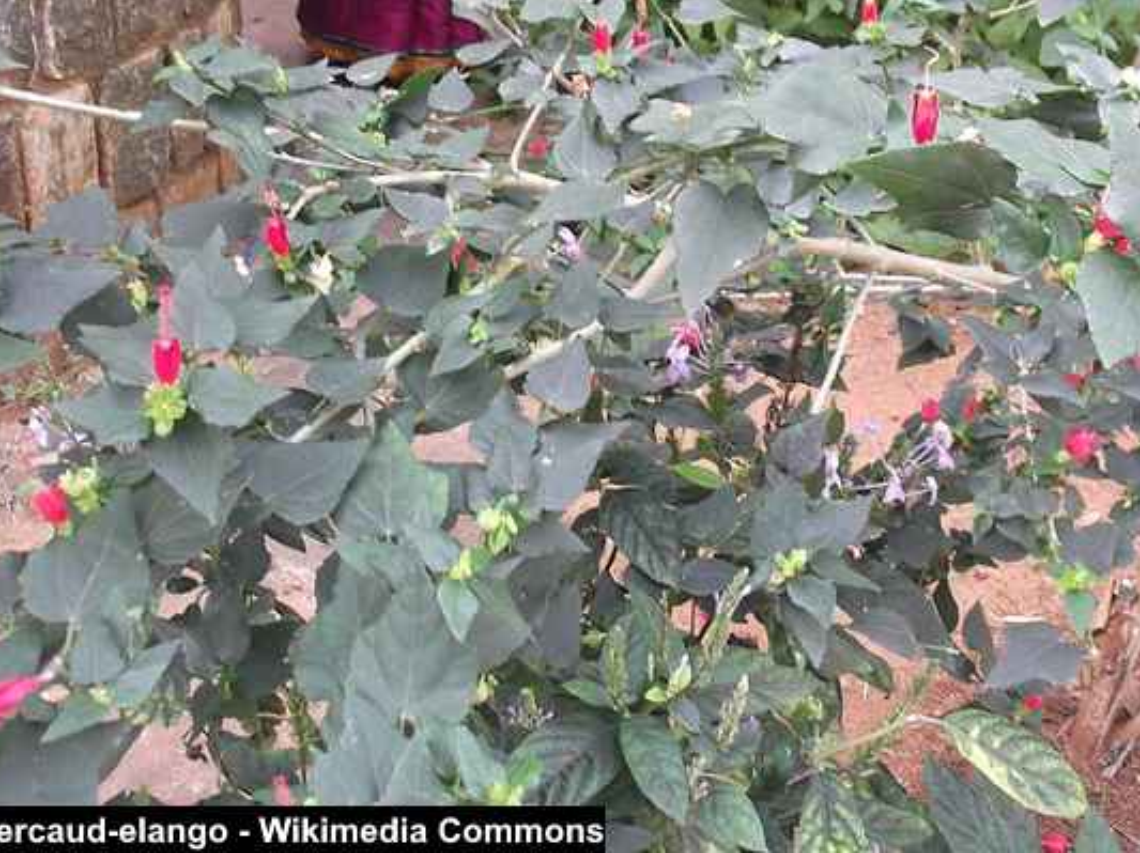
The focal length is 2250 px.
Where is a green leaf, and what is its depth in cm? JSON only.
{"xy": [942, 184], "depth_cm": 122.9}
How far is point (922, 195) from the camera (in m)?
1.230
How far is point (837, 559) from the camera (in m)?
1.430
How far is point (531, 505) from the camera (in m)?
1.258
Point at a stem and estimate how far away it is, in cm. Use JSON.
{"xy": [839, 351], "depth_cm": 152.6}
